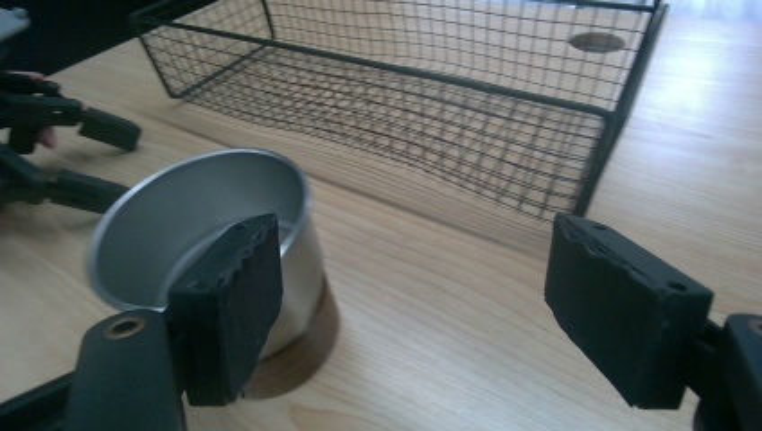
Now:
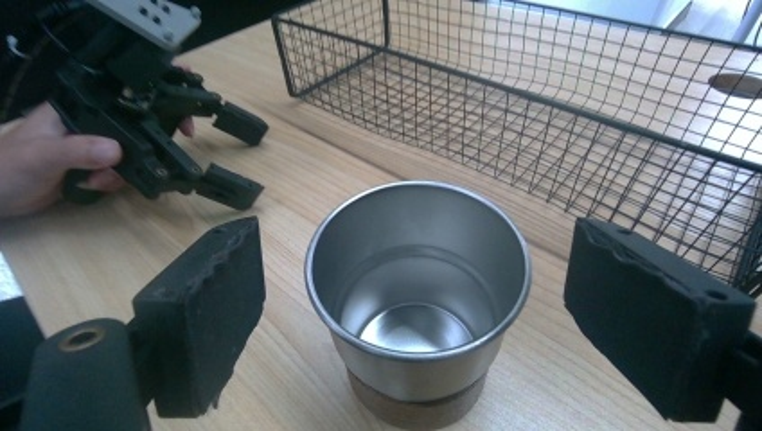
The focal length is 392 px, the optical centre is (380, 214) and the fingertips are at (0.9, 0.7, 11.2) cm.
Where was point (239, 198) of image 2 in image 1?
[100, 201]
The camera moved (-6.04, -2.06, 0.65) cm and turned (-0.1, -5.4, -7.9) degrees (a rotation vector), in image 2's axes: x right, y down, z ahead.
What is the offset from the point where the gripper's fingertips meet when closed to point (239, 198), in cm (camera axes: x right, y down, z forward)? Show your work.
Match in image 1: (100, 201)
Lens distortion: small
With the camera's turn undone = (100, 201) rotated by (0.1, 5.4, 7.9) degrees = (156, 167)
Parallax in x = 156 - 239 = -83 px
Pixels from centre = 156 - 380 = -224 px
Depth = (focal length × move right - pixels from centre × move ahead) / parallax = (392 × (-6.04) - (-224) × 0.65) / (-83) = (-2367.68 - (-145.6)) / (-83) = -2222.08 / (-83) = 26.8 cm
Right of the camera = (x - centre x) × depth / focal length = (239 - 380) × 26.8 / 392 = -9.6 cm
Down from the camera = (y - centre y) × depth / focal length = (198 - 214) × 26.8 / 392 = -1.1 cm
Offset = (right, down, depth) - fingertips = (-9.6, -1.1, 26.8) - (0.9, 0.7, 11.2) = (-10.5, -1.8, 15.6) cm
Between the fingers? no
